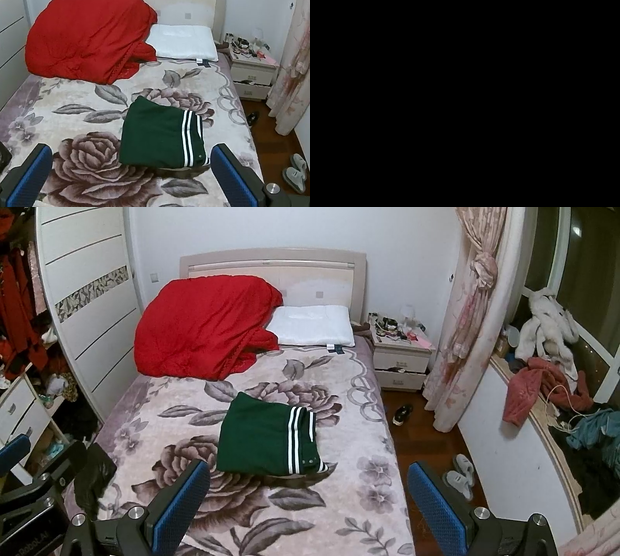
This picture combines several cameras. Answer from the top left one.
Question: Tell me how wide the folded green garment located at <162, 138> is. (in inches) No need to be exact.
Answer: 14

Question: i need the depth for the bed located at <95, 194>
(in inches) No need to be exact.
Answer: 28

